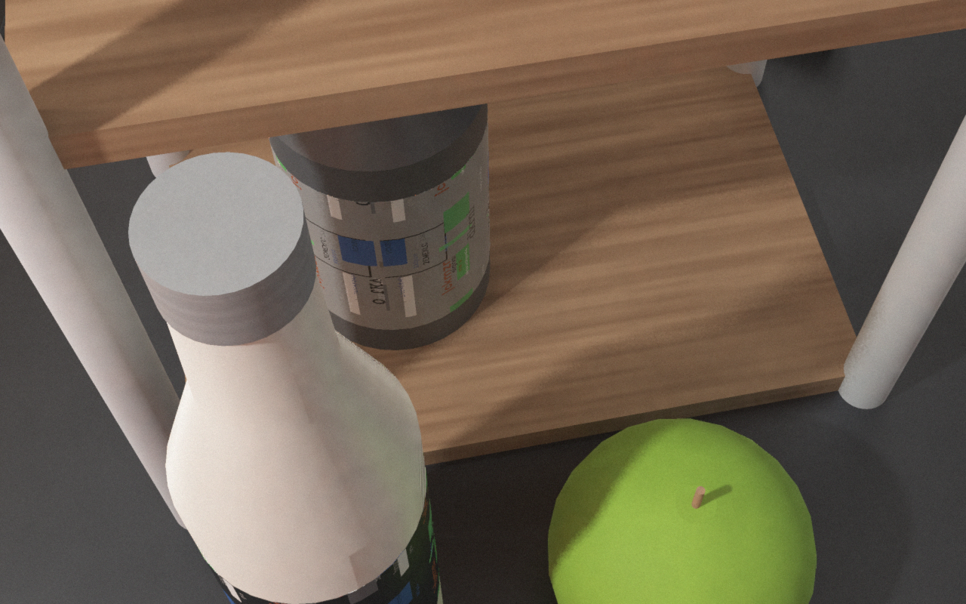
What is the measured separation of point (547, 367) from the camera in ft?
1.47

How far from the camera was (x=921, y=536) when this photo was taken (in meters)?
0.42

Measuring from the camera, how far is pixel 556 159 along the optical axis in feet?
1.63

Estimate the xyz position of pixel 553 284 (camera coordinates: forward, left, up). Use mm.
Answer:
(466, -26, 7)

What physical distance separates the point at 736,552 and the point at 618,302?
136 mm

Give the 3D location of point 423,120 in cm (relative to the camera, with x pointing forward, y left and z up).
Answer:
(36.0, 1.7, 5.2)

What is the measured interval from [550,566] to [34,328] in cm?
22.4

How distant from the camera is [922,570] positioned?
1.373 ft

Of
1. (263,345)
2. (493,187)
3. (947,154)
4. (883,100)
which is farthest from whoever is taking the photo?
(883,100)

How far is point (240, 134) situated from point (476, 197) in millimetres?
140

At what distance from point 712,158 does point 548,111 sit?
0.07m

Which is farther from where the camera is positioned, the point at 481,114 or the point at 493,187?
the point at 493,187

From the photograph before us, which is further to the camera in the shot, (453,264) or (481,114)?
(453,264)

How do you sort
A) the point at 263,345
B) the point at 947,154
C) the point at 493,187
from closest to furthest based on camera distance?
the point at 263,345 < the point at 947,154 < the point at 493,187

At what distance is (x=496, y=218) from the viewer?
48.2 cm

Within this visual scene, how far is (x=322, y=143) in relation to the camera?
0.36m

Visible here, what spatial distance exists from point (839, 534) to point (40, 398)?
28.9 cm

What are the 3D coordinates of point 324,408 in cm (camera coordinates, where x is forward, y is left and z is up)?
(25.5, 3.2, -2.2)

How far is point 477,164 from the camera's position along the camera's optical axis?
0.39m

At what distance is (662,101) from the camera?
0.51 metres

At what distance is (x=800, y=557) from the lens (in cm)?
35.8

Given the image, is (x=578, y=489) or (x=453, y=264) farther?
(x=453, y=264)

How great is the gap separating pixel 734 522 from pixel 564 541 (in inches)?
2.00
